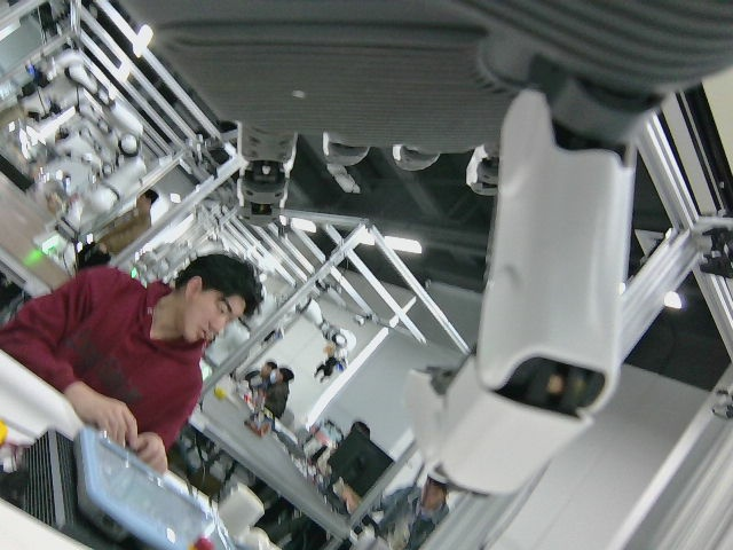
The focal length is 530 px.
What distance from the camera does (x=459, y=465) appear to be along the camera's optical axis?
0.335 ft

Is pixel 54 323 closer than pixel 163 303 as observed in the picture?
Yes

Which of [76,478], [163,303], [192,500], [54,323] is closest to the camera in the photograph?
[76,478]

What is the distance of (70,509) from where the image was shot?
2.031 ft

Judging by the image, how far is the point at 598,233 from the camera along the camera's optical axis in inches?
3.22

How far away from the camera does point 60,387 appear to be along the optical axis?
1148 mm

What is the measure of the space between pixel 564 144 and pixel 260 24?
0.170 ft

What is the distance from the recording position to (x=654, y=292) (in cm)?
86.0

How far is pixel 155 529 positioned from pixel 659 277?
830mm

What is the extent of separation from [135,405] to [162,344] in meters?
0.167

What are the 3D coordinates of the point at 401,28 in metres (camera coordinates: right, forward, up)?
(0.005, 0.082, 0.038)

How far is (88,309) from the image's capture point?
134.6 centimetres

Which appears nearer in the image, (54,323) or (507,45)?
(507,45)

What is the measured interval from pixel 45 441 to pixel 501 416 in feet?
2.736

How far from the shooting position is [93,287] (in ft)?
4.485

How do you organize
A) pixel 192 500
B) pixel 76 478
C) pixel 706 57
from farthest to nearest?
pixel 192 500 → pixel 76 478 → pixel 706 57

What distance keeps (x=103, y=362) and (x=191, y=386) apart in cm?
24.8

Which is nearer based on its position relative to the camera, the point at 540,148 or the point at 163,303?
the point at 540,148

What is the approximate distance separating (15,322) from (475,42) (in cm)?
145.6

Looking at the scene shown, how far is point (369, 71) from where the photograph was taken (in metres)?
0.092

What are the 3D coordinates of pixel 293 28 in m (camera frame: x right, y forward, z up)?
(-0.012, 0.084, 0.039)

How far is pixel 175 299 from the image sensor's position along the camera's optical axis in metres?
1.478

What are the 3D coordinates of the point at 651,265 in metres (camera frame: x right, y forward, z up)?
(0.461, 0.862, 0.012)
